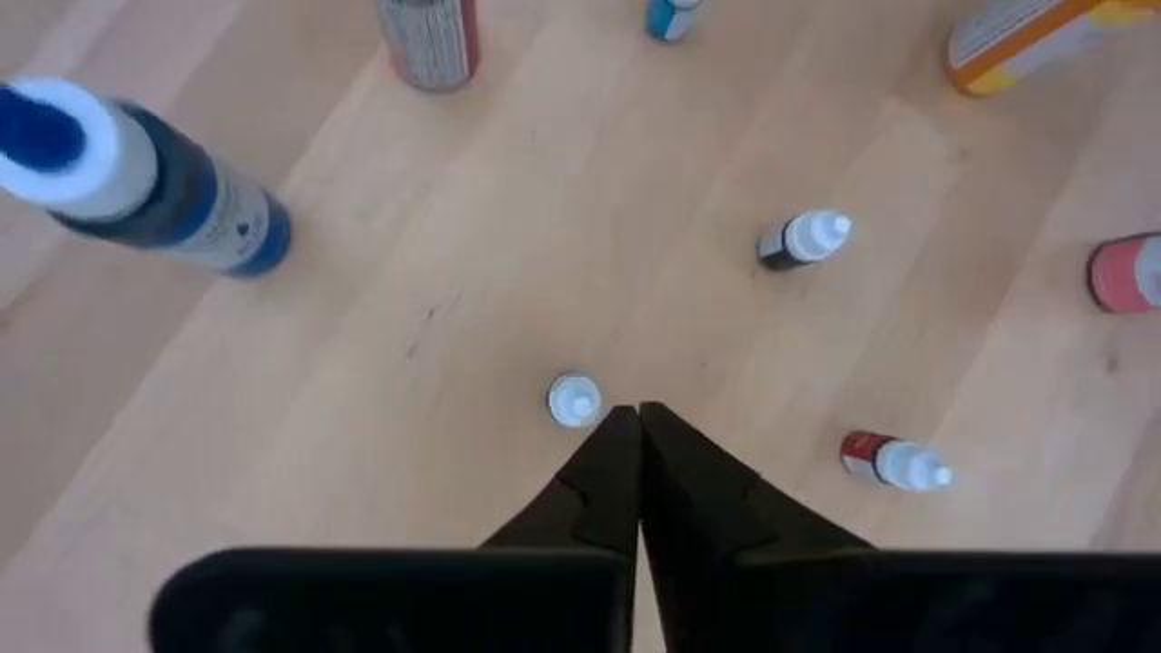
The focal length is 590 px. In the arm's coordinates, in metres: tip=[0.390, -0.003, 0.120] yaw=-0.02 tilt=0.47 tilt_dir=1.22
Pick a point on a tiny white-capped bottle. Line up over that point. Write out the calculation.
Tiny white-capped bottle: pixel (574, 392)
Spot straight below the gripper: (573, 415)
Error right in the image ≈ 0.001 m
Error up in the image ≈ 0.008 m
Image right, in the arm's axes = (cos(yaw), sin(yaw)) = (cos(-0.02), sin(-0.02)) = (1.000, -0.020)
Image up, in the arm's axes = (-sin(yaw), cos(yaw)) = (0.020, 1.000)
Move = error right * image right + error up * image up = 0.001 * (1.000, -0.020) + 0.008 * (0.020, 1.000) = (0.001, 0.008) m
Goal = tip + move = (0.390, -0.003) + (0.001, 0.008) = (0.391, 0.005) m
Length of the move = sqrt(0.001^2 + 0.008^2) = 0.008 m
Lined up already (within 0.02 m)? 0.008 < 0.02, so yes
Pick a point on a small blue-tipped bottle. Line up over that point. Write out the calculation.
Small blue-tipped bottle: pixel (98, 164)
Spot straight below the gripper: (573, 415)
Error right in the image ≈ -0.112 m
Error up in the image ≈ 0.057 m
Image right, in the arm's axes = (cos(yaw), sin(yaw)) = (cos(-0.02), sin(-0.02)) = (1.000, -0.020)
Image up, in the arm's axes = (-sin(yaw), cos(yaw)) = (0.020, 1.000)
Move = error right * image right + error up * image up = -0.112 * (1.000, -0.020) + 0.057 * (0.020, 1.000) = (-0.111, 0.059) m
Goal = tip + move = (0.390, -0.003) + (-0.111, 0.059) = (0.279, 0.056) m
Length of the move = sqrt((-0.111)^2 + 0.059^2) = 0.126 m
Lined up already (within 0.02 m)? 0.126 >= 0.02, so no
